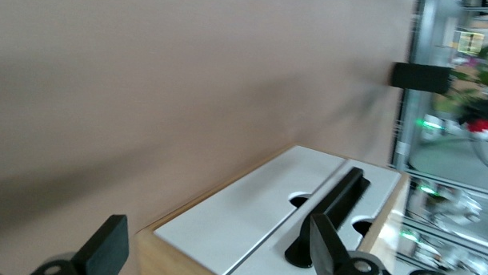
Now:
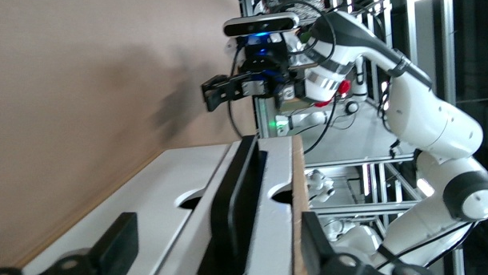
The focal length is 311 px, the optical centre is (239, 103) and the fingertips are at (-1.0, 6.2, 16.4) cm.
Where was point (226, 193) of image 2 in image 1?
[323, 206]
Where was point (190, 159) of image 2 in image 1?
[310, 162]
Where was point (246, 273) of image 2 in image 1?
[311, 265]
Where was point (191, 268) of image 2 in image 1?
[283, 247]
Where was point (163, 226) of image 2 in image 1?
[276, 210]
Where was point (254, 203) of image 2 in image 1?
[338, 222]
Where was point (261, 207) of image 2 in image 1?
[341, 227]
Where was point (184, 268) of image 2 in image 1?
[280, 244]
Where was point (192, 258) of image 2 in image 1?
[286, 241]
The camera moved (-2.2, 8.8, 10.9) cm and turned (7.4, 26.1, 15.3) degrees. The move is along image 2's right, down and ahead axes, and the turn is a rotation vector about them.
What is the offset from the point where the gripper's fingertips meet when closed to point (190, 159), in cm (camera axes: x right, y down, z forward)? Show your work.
Match in image 1: (310, 162)
Lens distortion: small
Without the rotation = (310, 162) rotated by (-7.4, -26.1, -15.3) degrees = (186, 202)
Parallax in y = 202 - 159 = 43 px
Pixels from centre = 202 - 103 = 99 px
Depth = (focal length · move down - pixels from centre · move ahead) / parallax = (311 · 8.8 - 99 · 10.9) / 43 = (2736.8 - 1079.1) / 43 = 1657.7 / 43 = 38.6 cm
Right of the camera = (x - centre x) · depth / focal length = (190 - 239) · 38.6 / 311 = -6.1 cm
Down from the camera = (y - centre y) · depth / focal length = (159 - 103) · 38.6 / 311 = 7.0 cm
From the fingertips = (right, down, depth) - fingertips = (-6.1, 7.0, 38.6) - (-1.0, 6.2, 16.4) = (-5.1, 0.8, 22.2) cm
Between the fingers? no
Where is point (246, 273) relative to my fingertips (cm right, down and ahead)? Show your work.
Match in image 1: (311, 265)
Lens distortion: small
Without the rotation = (311, 265) rotated by (-7.4, -26.1, -15.3) degrees = (217, 306)
Parallax in y = 306 - 273 = 33 px
Pixels from centre = 306 - 103 = 203 px
Depth = (focal length · move down - pixels from centre · move ahead) / parallax = (311 · 8.8 - 203 · 10.9) / 33 = (2736.8 - 2212.7) / 33 = 524.1 / 33 = 15.9 cm
Right of the camera = (x - centre x) · depth / focal length = (246 - 239) · 15.9 / 311 = 0.4 cm
Down from the camera = (y - centre y) · depth / focal length = (273 - 103) · 15.9 / 311 = 8.7 cm
From the fingertips = (right, down, depth) - fingertips = (0.4, 8.7, 15.9) - (-1.0, 6.2, 16.4) = (1.4, 2.5, -0.5) cm
Between the fingers? no
